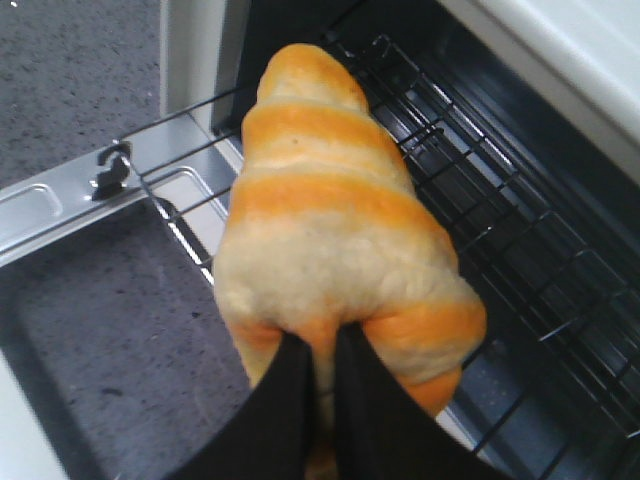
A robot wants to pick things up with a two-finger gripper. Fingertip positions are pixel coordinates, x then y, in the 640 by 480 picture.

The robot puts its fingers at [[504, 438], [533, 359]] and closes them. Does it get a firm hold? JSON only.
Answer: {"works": false, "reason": "slips"}

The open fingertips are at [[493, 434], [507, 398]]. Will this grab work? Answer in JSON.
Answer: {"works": false, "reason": "too_narrow"}

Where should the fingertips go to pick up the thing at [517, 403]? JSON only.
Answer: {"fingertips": [[481, 394], [518, 440]]}

